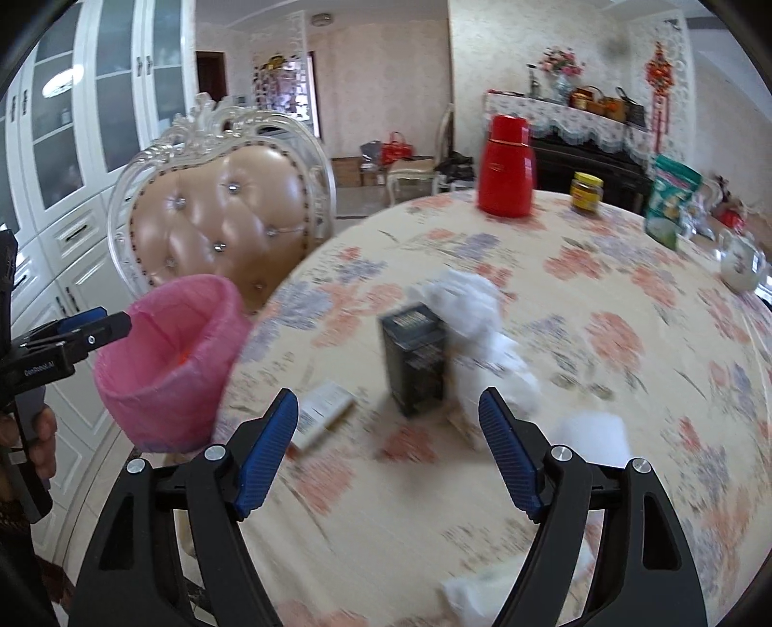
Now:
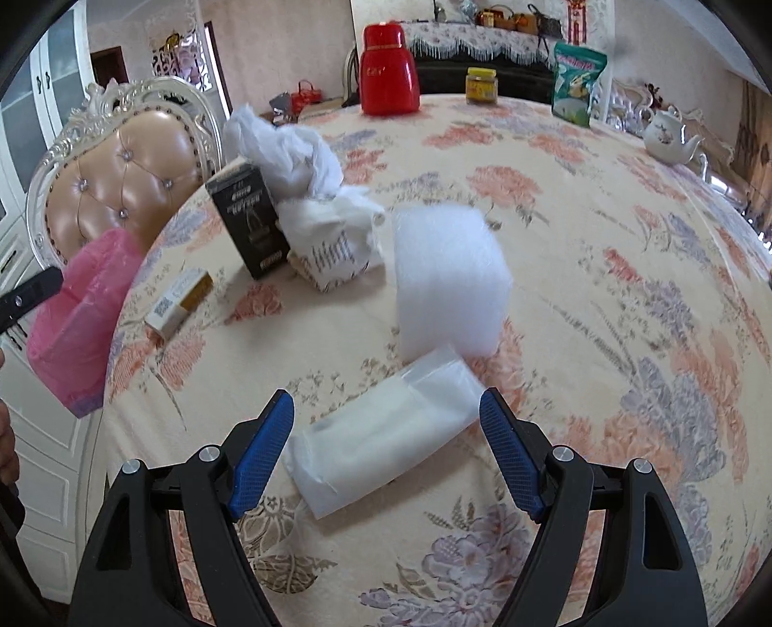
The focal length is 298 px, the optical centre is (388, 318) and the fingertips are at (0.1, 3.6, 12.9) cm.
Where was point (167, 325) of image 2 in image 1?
[308, 444]
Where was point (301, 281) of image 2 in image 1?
[453, 432]
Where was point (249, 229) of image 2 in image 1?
[421, 382]
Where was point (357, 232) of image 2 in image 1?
[523, 413]
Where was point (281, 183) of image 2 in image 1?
[459, 340]
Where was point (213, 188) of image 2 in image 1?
[401, 340]
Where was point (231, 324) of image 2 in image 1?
[384, 462]
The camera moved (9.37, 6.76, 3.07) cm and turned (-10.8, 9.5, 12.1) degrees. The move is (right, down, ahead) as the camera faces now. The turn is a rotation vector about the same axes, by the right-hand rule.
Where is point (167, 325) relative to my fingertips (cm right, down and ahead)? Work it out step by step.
Same point in image 1: (308, 444)
Lens distortion: too large to triangulate
Estimated depth ≈ 18.8 cm
Right of the camera ≈ -17.4 cm
Down from the camera ≈ 0.5 cm
From the fingertips = (right, down, depth) - fingertips = (-17.4, 0.5, 18.8) - (0.1, 3.6, 12.9) = (-17.5, -3.1, 5.9) cm
Between the fingers? no
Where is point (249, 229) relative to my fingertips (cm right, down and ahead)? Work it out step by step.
Same point in image 1: (421, 382)
Lens distortion: too large to triangulate
Estimated depth ≈ 19.3 cm
Right of the camera ≈ -10.1 cm
Down from the camera ≈ -6.5 cm
From the fingertips = (right, down, depth) - fingertips = (-10.1, -6.5, 19.3) - (0.1, 3.6, 12.9) = (-10.2, -10.1, 6.4) cm
Between the fingers? no
